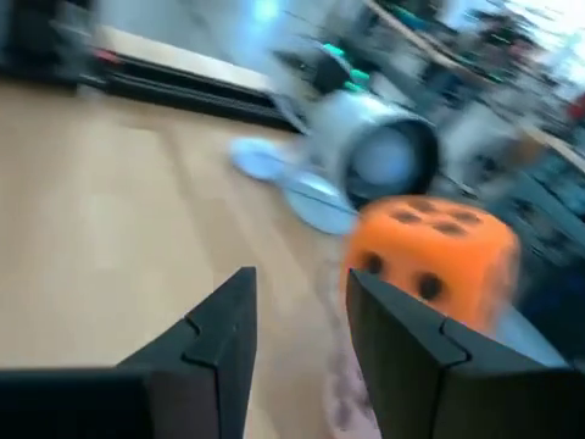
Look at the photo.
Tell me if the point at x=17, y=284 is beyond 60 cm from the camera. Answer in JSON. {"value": false}
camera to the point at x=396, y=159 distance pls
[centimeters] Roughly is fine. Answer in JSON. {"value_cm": 40}
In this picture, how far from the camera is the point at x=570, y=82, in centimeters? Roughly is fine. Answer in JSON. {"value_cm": 314}
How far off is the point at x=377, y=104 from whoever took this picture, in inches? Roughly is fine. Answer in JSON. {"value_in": 15}
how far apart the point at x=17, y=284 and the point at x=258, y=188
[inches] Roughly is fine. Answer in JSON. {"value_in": 11}
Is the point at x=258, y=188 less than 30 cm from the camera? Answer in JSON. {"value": false}
